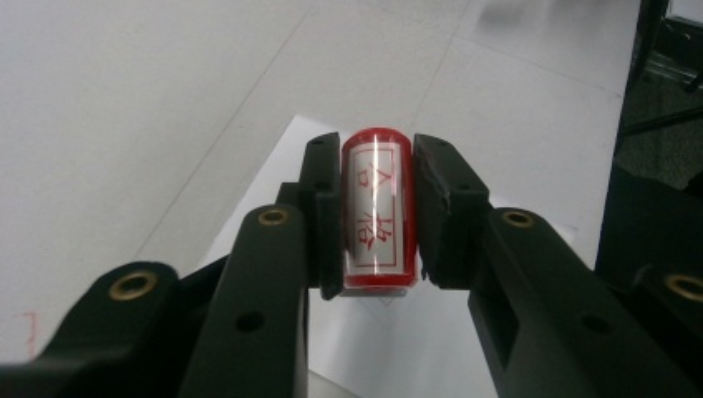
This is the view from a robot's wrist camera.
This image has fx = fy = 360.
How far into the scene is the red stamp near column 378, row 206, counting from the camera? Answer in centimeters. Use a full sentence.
The camera is separated from the red stamp near column 378, row 206 by 10.2 cm.
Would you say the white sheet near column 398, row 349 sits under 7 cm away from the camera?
No
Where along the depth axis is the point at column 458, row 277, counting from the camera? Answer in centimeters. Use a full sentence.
In camera coordinates, the point at column 458, row 277 has a depth of 9.0 cm.
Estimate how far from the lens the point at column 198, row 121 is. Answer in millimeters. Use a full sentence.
The camera sees the point at column 198, row 121 at a depth of 196 mm.
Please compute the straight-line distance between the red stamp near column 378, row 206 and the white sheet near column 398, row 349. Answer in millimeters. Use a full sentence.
The distance of the red stamp near column 378, row 206 from the white sheet near column 398, row 349 is about 82 mm.
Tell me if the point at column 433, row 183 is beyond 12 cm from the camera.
No
